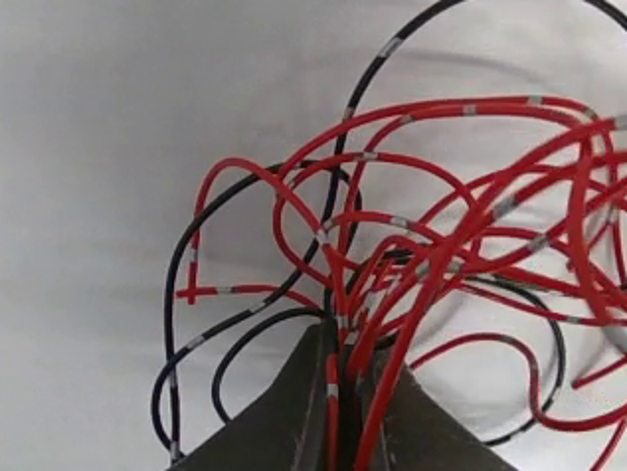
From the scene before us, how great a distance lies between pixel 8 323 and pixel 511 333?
4.06 inches

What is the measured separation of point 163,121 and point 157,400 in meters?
0.06

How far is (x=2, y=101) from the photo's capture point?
14.0cm

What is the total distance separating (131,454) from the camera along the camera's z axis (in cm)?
17.1

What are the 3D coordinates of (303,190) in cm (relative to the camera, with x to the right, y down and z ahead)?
(-0.3, -0.8, 14.4)

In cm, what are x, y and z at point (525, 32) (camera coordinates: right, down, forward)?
(3.6, -3.5, 13.3)

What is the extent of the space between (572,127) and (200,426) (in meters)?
0.10

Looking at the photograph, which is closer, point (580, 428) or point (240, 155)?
point (240, 155)

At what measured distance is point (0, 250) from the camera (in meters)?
0.15

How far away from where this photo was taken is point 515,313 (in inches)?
6.03

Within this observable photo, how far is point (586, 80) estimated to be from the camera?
135 mm

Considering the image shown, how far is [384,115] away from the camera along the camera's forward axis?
136 millimetres

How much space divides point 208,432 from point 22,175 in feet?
0.22

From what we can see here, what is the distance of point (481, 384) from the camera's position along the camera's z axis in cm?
16.0

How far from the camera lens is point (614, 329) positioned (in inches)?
5.89

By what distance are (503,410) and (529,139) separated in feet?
0.20

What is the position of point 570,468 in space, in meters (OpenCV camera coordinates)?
(0.058, 0.053, 0.170)

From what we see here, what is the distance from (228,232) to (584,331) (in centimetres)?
7.5

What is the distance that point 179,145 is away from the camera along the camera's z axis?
14.2cm
